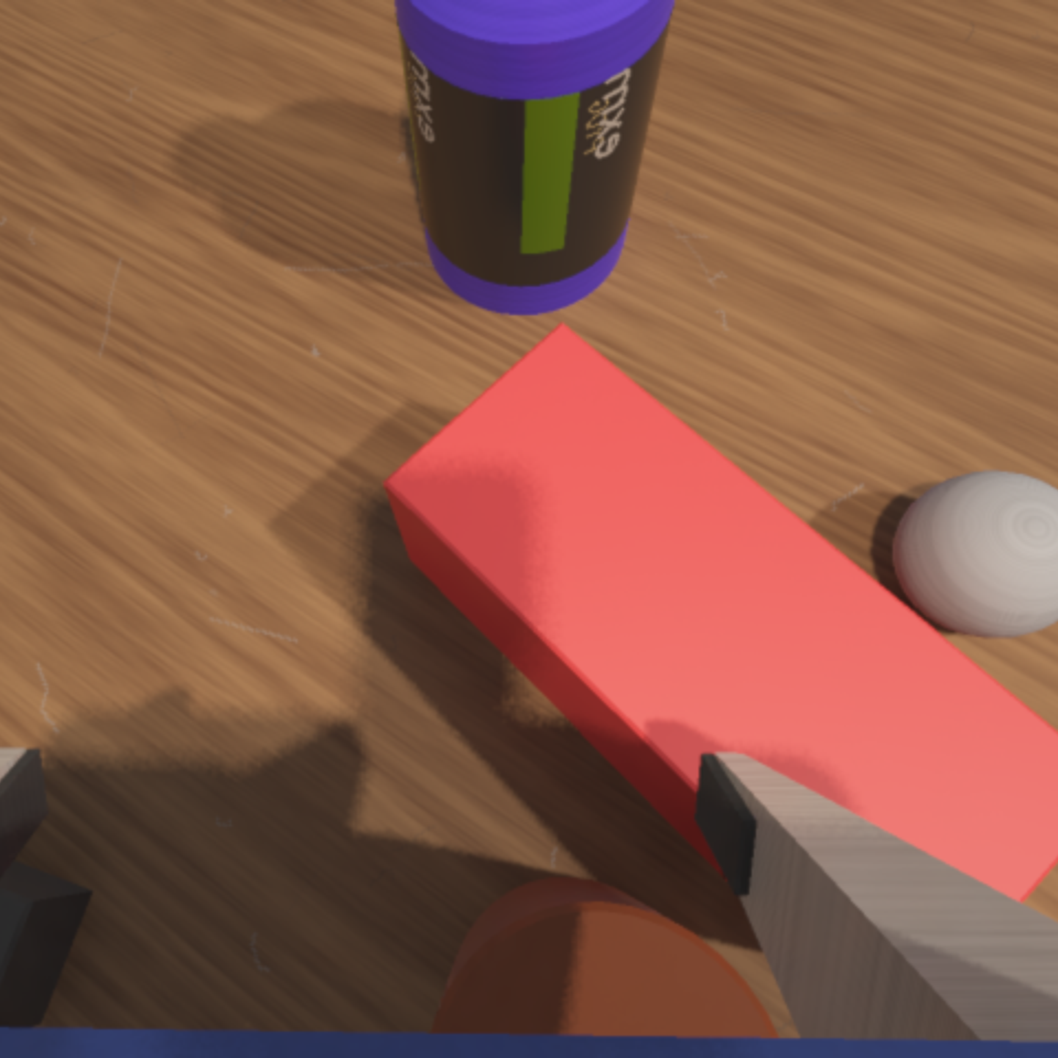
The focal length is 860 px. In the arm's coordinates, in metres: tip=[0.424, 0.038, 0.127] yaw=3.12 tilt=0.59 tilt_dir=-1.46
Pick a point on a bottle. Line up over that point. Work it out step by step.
Bottle: pixel (530, 139)
Spot straight below the gripper: (427, 799)
Offset right in the image ≈ 0.029 m
Offset up in the image ≈ 0.141 m
Image right, in the arm's axes = (cos(yaw), sin(yaw)) = (cos(3.12), sin(3.12)) = (-1.000, 0.022)
Image up, in the arm's axes = (-sin(yaw), cos(yaw)) = (-0.022, -1.000)
Move = offset right · image right + offset up · image up = 0.029 · (-1.000, 0.022) + 0.141 · (-0.022, -1.000) = (-0.032, -0.140) m
New position = tip + move = (0.424, 0.038) + (-0.032, -0.140) = (0.392, -0.102) m
Distance to move = √((-0.032)² + (-0.140)²) = 0.144 m
Already lined up (within 0.02 m)? 0.144 ≥ 0.02, so no
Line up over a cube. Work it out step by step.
Cube: pixel (9, 953)
Spot straight below the gripper: (427, 799)
Offset right in the image ≈ -0.090 m
Offset up in the image ≈ -0.034 m
Image right, in the arm's axes = (cos(yaw), sin(yaw)) = (cos(3.12), sin(3.12)) = (-1.000, 0.022)
Image up, in the arm's axes = (-sin(yaw), cos(yaw)) = (-0.022, -1.000)
Move = offset right · image right + offset up · image up = -0.090 · (-1.000, 0.022) + (-0.034) · (-0.022, -1.000) = (0.091, 0.032) m
New position = tip + move = (0.424, 0.038) + (0.091, 0.032) = (0.515, 0.070) m
Distance to move = √(0.091² + 0.032²) = 0.096 m
Already lined up (within 0.02 m)? 0.096 ≥ 0.02, so no
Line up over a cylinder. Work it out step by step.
Cylinder: pixel (591, 970)
Spot straight below the gripper: (427, 799)
Offset right in the image ≈ 0.033 m
Offset up in the image ≈ -0.028 m
Image right, in the arm's axes = (cos(yaw), sin(yaw)) = (cos(3.12), sin(3.12)) = (-1.000, 0.022)
Image up, in the arm's axes = (-sin(yaw), cos(yaw)) = (-0.022, -1.000)
Move = offset right · image right + offset up · image up = 0.033 · (-1.000, 0.022) + (-0.028) · (-0.022, -1.000) = (-0.032, 0.029) m
New position = tip + move = (0.424, 0.038) + (-0.032, 0.029) = (0.392, 0.067) m
Distance to move = √((-0.032)² + 0.029²) = 0.043 m
Already lined up (within 0.02 m)? 0.043 ≥ 0.02, so no
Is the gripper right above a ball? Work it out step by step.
Ball: pixel (995, 554)
Spot straight below the gripper: (427, 799)
Offset right in the image ≈ 0.128 m
Offset up in the image ≈ 0.051 m
Image right, in the arm's axes = (cos(yaw), sin(yaw)) = (cos(3.12), sin(3.12)) = (-1.000, 0.022)
Image up, in the arm's axes = (-sin(yaw), cos(yaw)) = (-0.022, -1.000)
Move = offset right · image right + offset up · image up = 0.128 · (-1.000, 0.022) + 0.051 · (-0.022, -1.000) = (-0.129, -0.048) m
New position = tip + move = (0.424, 0.038) + (-0.129, -0.048) = (0.295, -0.010) m
Distance to move = √((-0.129)² + (-0.048)²) = 0.138 m
Lined up (within 0.02 m)? 0.138 ≥ 0.02, so no
